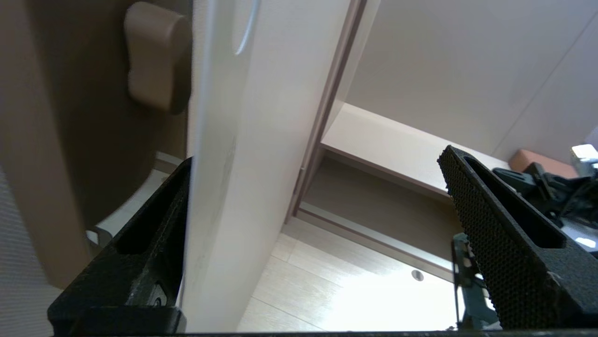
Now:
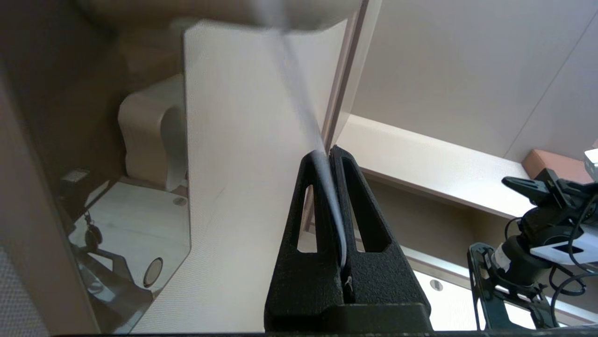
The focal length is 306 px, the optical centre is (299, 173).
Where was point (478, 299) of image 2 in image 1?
[459, 287]
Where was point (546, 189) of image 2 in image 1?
[533, 181]
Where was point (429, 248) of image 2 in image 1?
[413, 239]
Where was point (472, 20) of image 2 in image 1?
[472, 15]
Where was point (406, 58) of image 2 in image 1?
[404, 49]
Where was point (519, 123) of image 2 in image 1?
[509, 123]
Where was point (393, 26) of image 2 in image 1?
[394, 16]
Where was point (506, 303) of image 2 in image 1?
[484, 289]
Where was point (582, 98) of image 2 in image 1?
[571, 102]
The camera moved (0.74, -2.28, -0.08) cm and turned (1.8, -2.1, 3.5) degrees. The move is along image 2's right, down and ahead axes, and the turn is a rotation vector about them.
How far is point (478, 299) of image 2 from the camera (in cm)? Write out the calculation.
Match in image 1: (459, 287)
Lens distortion: small
With the camera's turn undone = (459, 287) rotated by (-1.8, 2.1, -3.5) degrees = (483, 290)
Disparity in y = 290 - 299 = -9 px, too small to triangulate
Depth by eye ≈ 62.3 cm
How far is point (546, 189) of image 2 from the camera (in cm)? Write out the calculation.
Match in image 1: (533, 181)
Lens distortion: small
With the camera's turn undone = (533, 181) rotated by (-1.8, 2.1, -3.5) degrees = (552, 176)
Disparity in y = 176 - 189 = -13 px
Pixels from centre = 176 - 173 = 3 px
Depth = (focal length · move down - pixels from centre · move ahead) / disparity = (306 · (-2.28) - 3 · (-0.08)) / (-13) = (-697.68 - (-0.24)) / (-13) = -697.44 / (-13) = 53.6 cm
